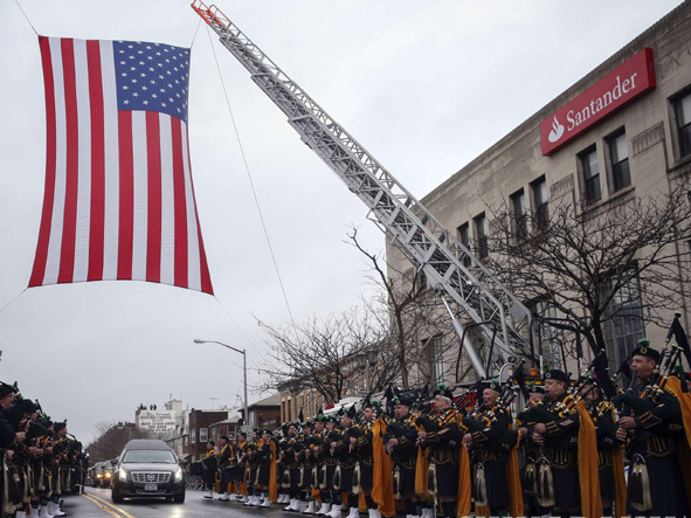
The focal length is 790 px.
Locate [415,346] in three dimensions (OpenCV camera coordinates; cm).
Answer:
(262, 329, 2975)

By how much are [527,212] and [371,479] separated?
40.5 feet

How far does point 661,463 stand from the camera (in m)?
8.26

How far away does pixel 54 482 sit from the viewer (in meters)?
18.6

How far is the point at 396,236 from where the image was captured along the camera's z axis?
24.2 m

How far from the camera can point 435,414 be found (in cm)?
1283

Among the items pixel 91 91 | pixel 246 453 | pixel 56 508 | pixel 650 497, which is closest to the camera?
pixel 650 497

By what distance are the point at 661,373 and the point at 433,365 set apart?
2297cm

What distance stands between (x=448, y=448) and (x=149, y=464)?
13.2 meters

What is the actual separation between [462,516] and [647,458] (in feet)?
13.3

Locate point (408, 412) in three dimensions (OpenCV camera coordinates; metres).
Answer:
(1.14, 2.77, 14.34)

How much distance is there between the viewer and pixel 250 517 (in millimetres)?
16574

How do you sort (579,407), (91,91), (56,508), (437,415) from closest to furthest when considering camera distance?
1. (579,407)
2. (437,415)
3. (91,91)
4. (56,508)

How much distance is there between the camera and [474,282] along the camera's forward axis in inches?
874

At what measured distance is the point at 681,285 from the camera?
19126 millimetres

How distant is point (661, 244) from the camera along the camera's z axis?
17790 millimetres

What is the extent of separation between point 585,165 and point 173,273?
14.5 metres

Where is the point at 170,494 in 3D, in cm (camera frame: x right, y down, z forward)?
(-506, 678, 2254)

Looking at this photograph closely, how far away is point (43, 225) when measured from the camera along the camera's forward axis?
14.3 m

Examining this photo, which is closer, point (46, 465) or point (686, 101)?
point (46, 465)

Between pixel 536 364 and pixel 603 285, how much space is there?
13.1 ft

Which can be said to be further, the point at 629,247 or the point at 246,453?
the point at 246,453

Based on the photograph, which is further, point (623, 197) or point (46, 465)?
point (623, 197)
